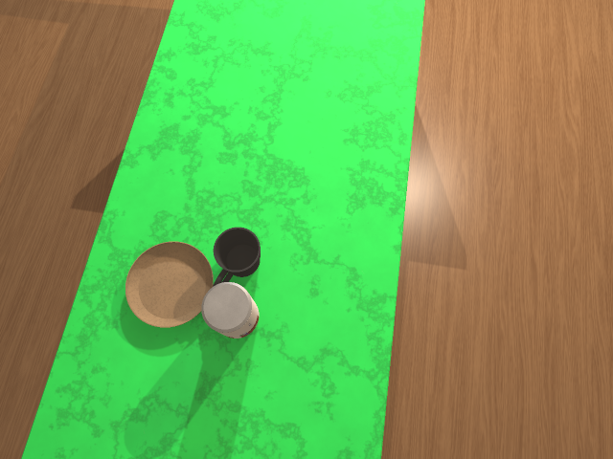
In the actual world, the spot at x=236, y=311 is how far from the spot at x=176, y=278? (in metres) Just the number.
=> 0.175
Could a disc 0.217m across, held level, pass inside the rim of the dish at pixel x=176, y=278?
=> No
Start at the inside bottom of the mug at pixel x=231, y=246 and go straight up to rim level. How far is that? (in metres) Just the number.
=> 0.067
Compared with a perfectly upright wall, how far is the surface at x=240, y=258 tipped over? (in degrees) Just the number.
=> 90
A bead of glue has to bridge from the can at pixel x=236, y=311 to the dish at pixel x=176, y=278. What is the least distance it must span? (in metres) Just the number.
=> 0.015
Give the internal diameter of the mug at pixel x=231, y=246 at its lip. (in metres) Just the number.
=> 0.070
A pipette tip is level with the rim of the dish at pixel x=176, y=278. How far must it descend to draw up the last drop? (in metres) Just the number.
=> 0.017
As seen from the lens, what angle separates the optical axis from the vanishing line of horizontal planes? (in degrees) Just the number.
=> 71
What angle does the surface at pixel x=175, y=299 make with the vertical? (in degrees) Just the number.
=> 90
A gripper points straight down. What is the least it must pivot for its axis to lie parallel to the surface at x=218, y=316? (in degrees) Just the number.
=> 90
